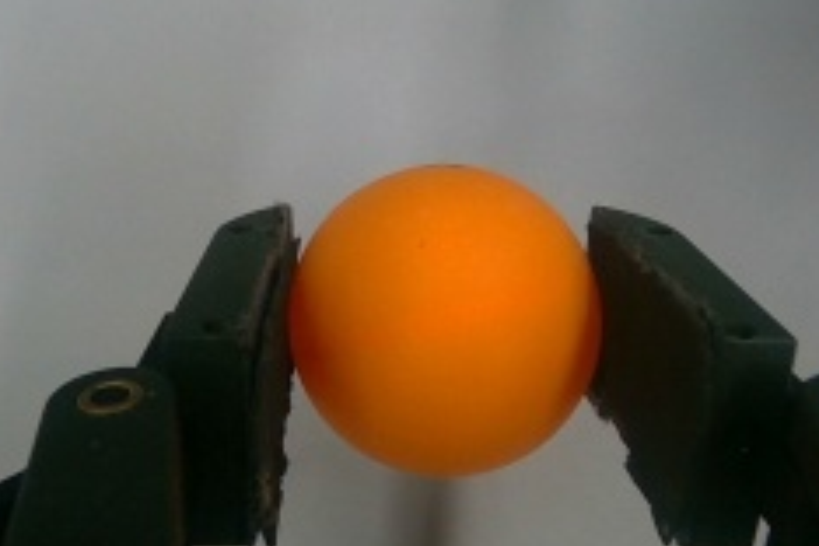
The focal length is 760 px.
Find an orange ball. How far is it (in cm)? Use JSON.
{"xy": [442, 306], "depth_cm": 7.3}
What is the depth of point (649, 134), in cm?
17.1
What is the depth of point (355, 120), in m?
0.177
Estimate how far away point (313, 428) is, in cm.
15.2
